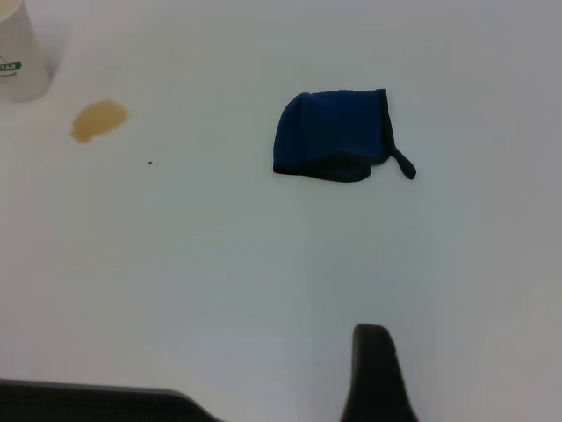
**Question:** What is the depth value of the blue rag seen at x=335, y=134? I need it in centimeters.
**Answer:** 60.6cm

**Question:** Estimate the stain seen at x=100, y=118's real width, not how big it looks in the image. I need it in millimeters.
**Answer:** 67mm

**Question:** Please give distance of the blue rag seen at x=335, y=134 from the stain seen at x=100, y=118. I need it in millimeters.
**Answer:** 277mm

